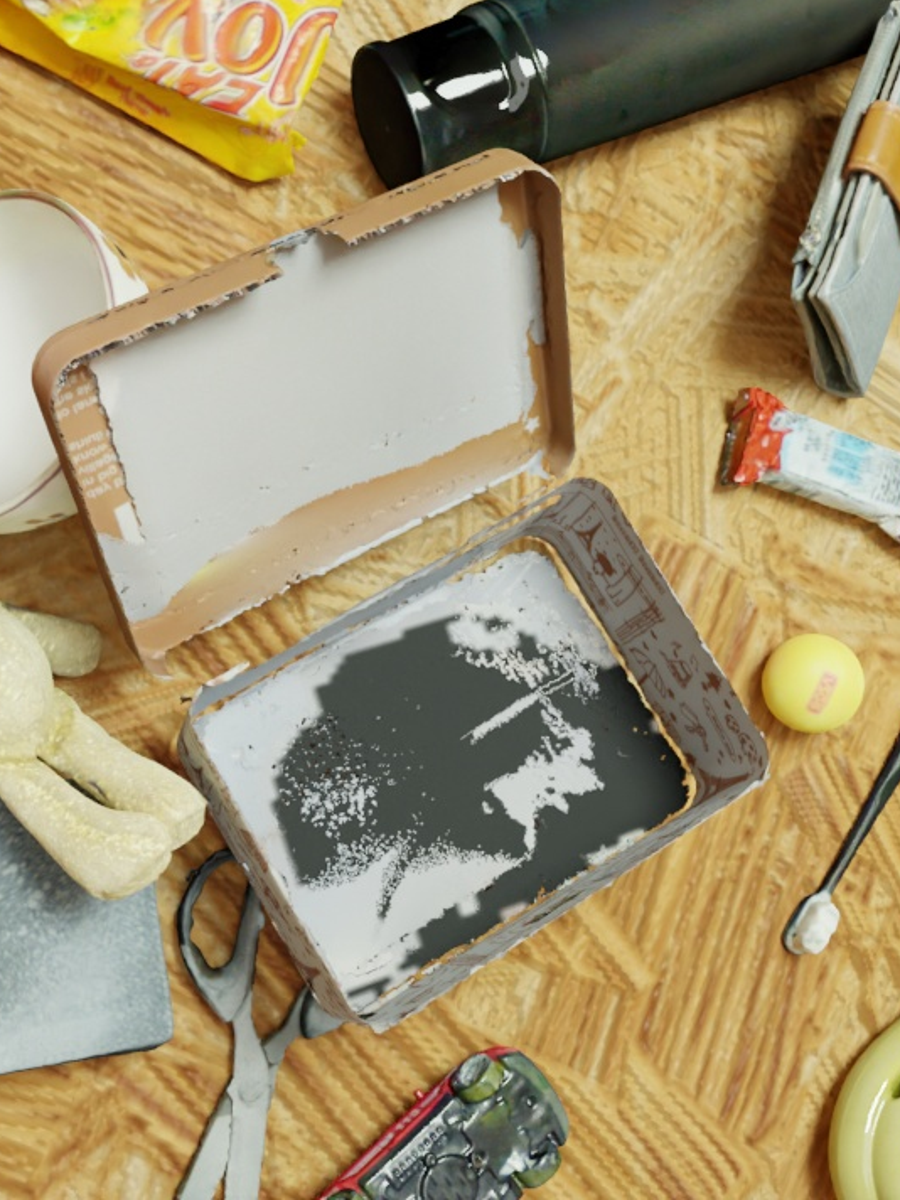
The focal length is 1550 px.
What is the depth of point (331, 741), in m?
0.465
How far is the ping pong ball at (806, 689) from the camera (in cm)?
62.8
